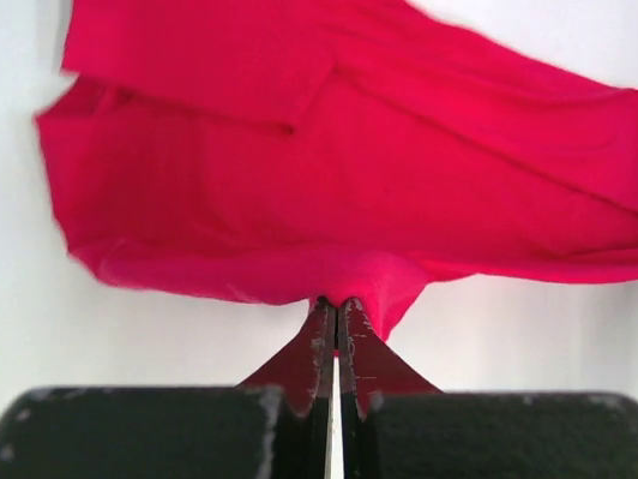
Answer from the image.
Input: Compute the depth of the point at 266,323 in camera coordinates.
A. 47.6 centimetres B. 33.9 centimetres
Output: B.
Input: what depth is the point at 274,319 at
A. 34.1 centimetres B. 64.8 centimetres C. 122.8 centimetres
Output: A.
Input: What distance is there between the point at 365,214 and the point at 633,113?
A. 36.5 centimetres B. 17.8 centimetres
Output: A.
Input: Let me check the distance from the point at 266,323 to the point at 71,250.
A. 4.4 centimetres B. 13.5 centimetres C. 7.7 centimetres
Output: B.
